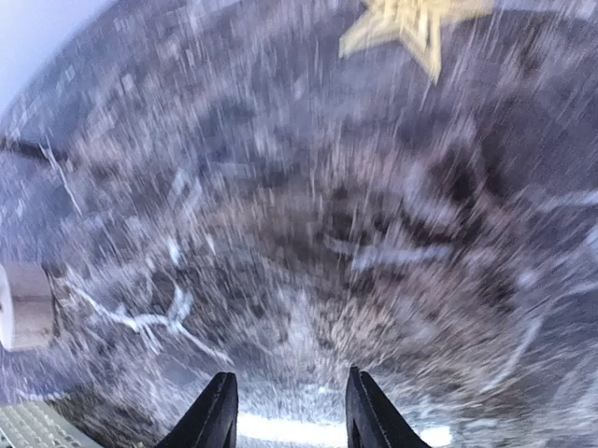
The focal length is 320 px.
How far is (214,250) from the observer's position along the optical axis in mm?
182

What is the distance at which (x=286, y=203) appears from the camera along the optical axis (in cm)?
16.6

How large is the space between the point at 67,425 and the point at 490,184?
1.411ft

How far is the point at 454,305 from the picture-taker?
12.8 cm

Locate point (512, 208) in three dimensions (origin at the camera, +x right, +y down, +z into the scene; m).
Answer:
(0.100, -0.007, 0.121)

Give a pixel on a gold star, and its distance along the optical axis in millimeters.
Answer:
[411, 22], 146 millimeters

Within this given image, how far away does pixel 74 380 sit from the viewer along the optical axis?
245 mm

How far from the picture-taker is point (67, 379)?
25.1 centimetres

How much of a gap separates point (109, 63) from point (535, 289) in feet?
1.25

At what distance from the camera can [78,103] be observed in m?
0.28

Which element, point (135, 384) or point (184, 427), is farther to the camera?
point (135, 384)

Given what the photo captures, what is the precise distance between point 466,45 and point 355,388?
16.9cm

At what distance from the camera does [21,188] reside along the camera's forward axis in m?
0.33

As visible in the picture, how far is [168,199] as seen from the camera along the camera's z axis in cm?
20.2

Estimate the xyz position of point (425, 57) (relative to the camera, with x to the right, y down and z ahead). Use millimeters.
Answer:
(71, -88, 142)

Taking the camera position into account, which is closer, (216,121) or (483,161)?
(483,161)

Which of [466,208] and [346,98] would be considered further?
[346,98]

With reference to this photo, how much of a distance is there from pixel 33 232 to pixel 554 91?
1.598ft
